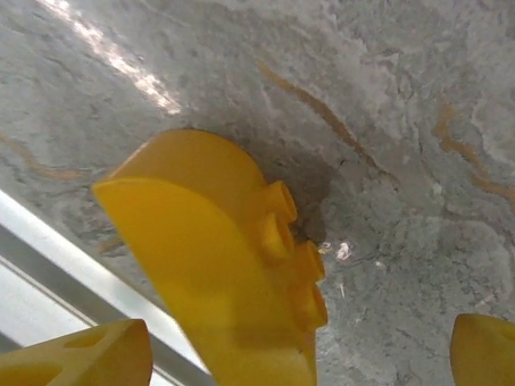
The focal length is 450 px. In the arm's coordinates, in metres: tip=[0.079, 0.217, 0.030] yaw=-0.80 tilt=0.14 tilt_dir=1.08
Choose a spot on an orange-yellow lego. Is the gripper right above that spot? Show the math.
Orange-yellow lego: at (193, 207)
Spot straight below the gripper: (302, 338)
Gap right in the image ≈ -0.017 m
Gap up in the image ≈ 0.034 m
Image right, in the arm's axes = (cos(yaw), sin(yaw)) = (cos(-0.80), sin(-0.80)) = (0.697, -0.717)
Image up, in the arm's axes = (-sin(yaw), cos(yaw)) = (0.717, 0.697)
Move = gap right × image right + gap up × image up = -0.017 × (0.697, -0.717) + 0.034 × (0.717, 0.697) = (0.013, 0.036) m
Target = tip + move = (0.079, 0.217) + (0.013, 0.036) = (0.092, 0.253) m
Length of the move = √(0.013² + 0.036²) = 0.038 m
Lined up (within 0.02 m)? 0.038 ≥ 0.02, so no
